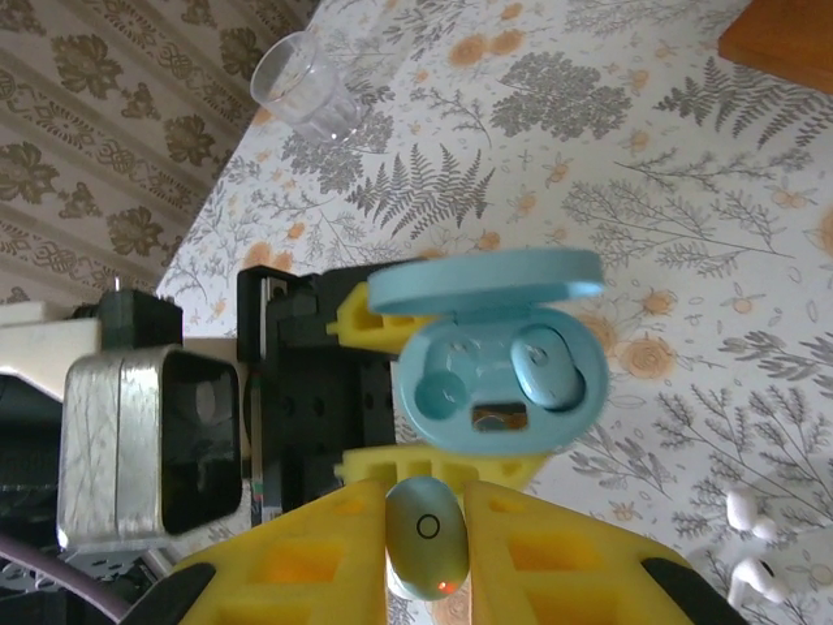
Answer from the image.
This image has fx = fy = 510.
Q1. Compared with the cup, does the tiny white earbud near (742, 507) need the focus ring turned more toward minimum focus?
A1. yes

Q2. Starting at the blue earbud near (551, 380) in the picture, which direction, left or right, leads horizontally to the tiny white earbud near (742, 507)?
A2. right

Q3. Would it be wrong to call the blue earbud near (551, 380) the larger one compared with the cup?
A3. yes

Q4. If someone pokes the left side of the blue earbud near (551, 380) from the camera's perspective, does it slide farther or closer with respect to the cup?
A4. farther

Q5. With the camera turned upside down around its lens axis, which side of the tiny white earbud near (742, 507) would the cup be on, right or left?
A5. right

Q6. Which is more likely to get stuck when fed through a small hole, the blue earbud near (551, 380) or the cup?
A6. the cup

